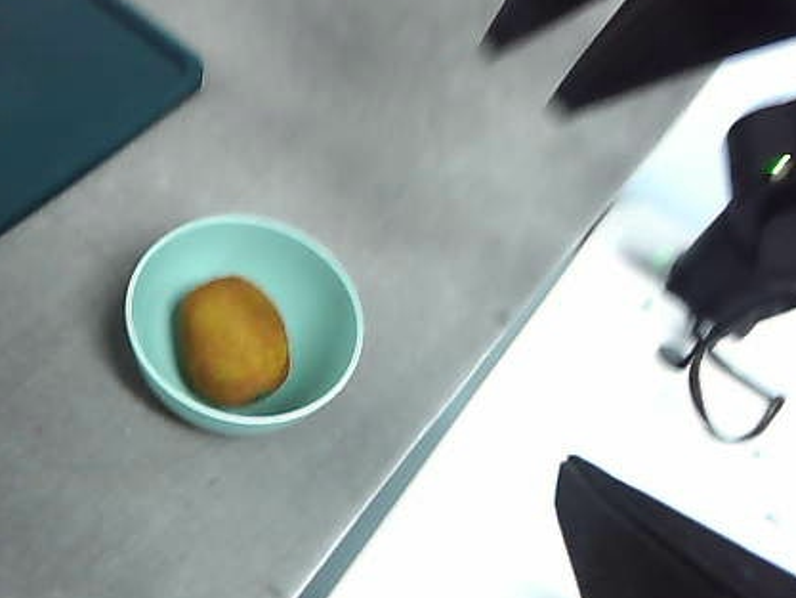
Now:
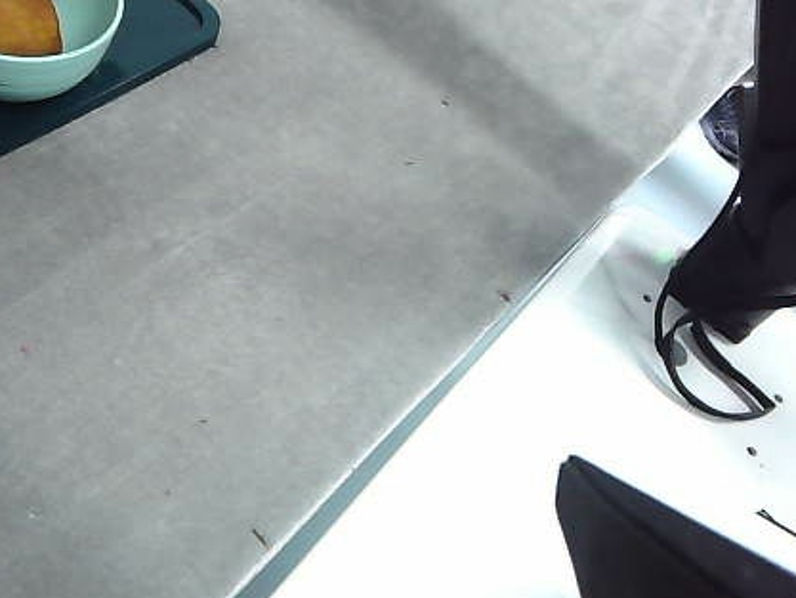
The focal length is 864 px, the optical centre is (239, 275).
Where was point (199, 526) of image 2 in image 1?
[216, 587]
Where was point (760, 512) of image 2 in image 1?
[767, 517]
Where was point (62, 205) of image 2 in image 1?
[63, 278]
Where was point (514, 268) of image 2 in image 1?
[509, 288]
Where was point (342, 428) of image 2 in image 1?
[348, 474]
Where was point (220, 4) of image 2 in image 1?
[203, 48]
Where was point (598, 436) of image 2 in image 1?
[601, 454]
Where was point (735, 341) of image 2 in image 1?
[738, 339]
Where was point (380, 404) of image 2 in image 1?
[384, 444]
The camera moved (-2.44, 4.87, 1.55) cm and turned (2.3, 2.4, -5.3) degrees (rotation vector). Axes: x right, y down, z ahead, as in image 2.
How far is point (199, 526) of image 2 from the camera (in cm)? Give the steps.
In image 1: (216, 587)
Lens distortion: small
Corrected for the turn = (216, 587) rotated by (-2.3, -2.4, 5.3) degrees = (148, 622)
Disparity in y = 622 - 526 = 96 px
Pixels from centre = 622 - 275 = 347 px
Depth = (focal length * move down - pixels from centre * move ahead) / disparity = (864 * 4.87 - 347 * 1.55) / 96 = (4207.68 - 537.85) / 96 = 3669.83 / 96 = 38.2 cm
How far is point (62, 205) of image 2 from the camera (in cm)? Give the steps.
In image 1: (63, 278)
Lens distortion: small
Corrected for the turn = (63, 278) rotated by (-2.3, -2.4, 5.3) degrees = (24, 295)
Disparity in y = 295 - 205 = 90 px
Pixels from centre = 295 - 275 = 20 px
Depth = (focal length * move down - pixels from centre * move ahead) / disparity = (864 * 4.87 - 20 * 1.55) / 90 = (4207.68 - 31) / 90 = 4176.68 / 90 = 46.4 cm
